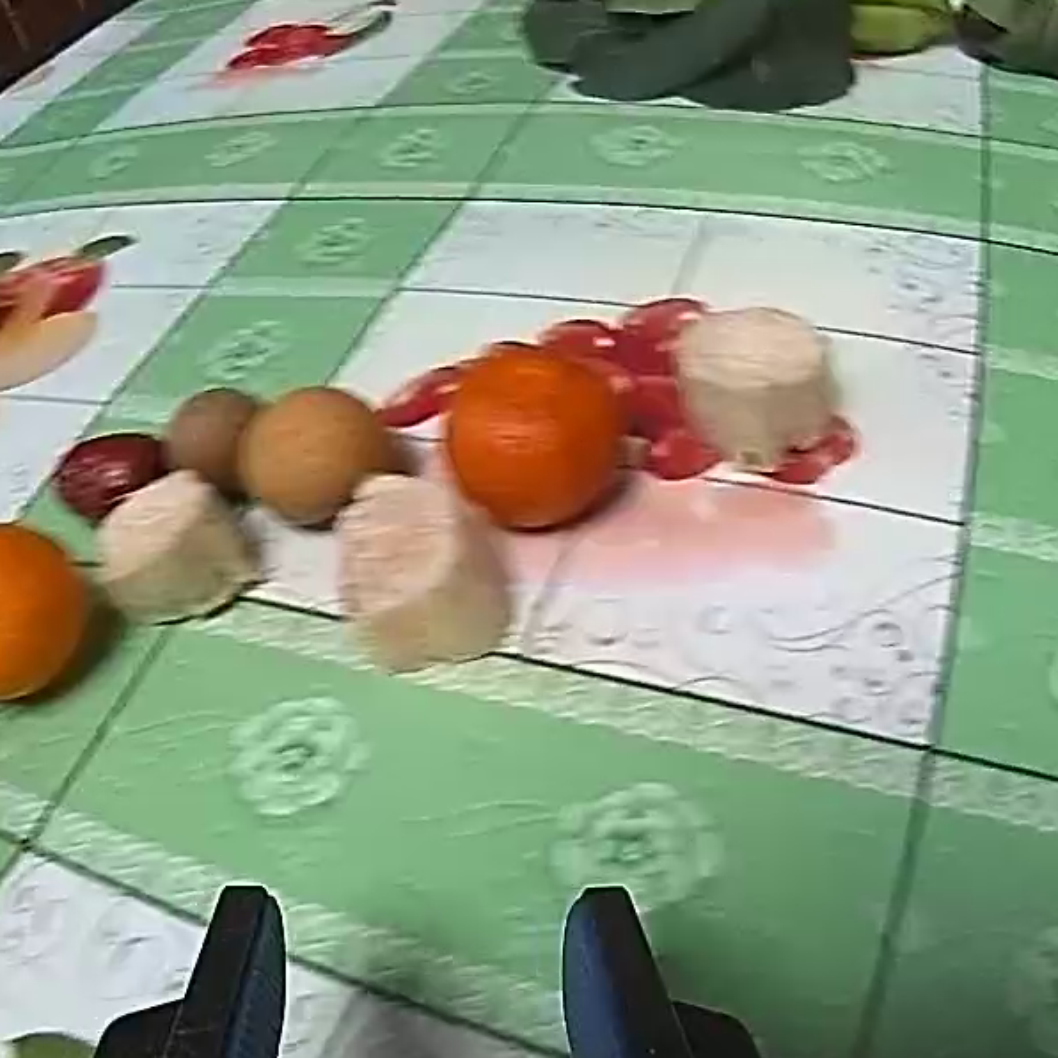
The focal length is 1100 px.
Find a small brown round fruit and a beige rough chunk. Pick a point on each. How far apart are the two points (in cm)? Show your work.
Small brown round fruit: at (311, 448), depth ~ 19.7 cm
Beige rough chunk: at (755, 366), depth ~ 18.4 cm
Difference across the image ~ 8.1 cm
Depth difference = 19.7 - 18.4 = 1.3 cm
Distance = sqrt(difference across the image**2 + depth difference**2) = sqrt(8.1**2 + 1.3**2) = 8.2 cm
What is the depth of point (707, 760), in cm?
16.2
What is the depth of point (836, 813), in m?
0.150
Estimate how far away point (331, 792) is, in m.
0.175
